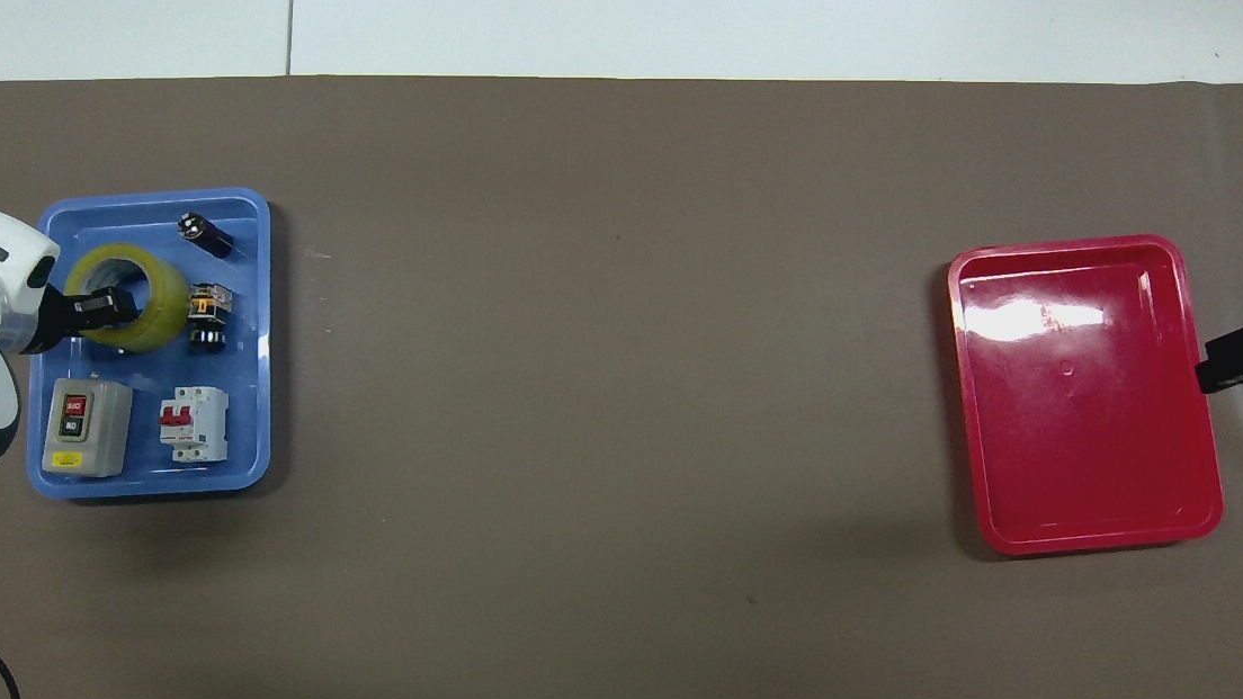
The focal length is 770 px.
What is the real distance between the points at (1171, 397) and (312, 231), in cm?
97.4
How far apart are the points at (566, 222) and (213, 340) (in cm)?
40.9
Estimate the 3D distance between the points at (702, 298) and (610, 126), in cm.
22.6
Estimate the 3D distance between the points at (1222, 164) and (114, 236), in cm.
126.7
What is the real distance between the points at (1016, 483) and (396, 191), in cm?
76.5
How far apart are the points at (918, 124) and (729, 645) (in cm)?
62.8
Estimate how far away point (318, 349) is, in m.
0.864
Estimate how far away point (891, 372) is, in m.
0.859
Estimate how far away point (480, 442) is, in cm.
85.2
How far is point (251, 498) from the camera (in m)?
0.840
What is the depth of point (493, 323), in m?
0.872
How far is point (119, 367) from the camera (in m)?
0.853
